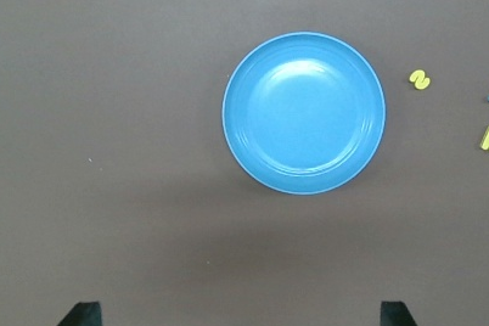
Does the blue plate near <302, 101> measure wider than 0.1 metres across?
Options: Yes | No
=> Yes
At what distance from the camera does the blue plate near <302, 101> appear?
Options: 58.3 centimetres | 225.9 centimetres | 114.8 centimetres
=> 58.3 centimetres
